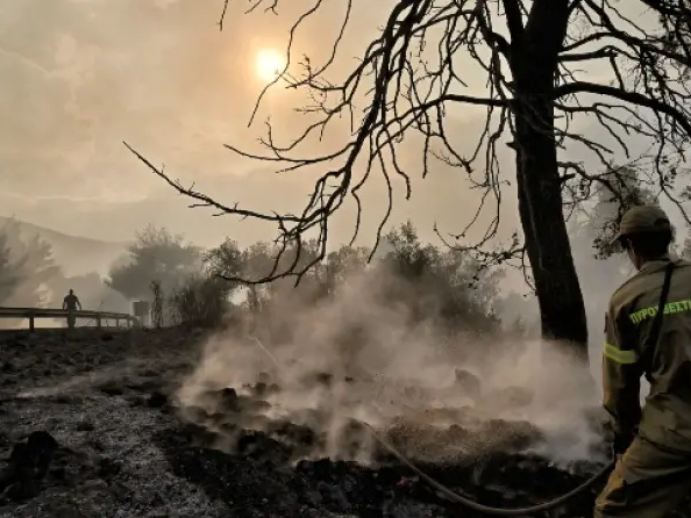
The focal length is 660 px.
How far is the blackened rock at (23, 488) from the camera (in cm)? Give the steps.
Edge pixels: (5, 493), (40, 488)
Actual size ≈ 27.9 cm
Size in pixels = √((40 − 5)² + (493 − 488)²) = 35 px
Depth = focal length × actual size / size in pixels = 660 × 27.9 / 35 = 526.1 cm
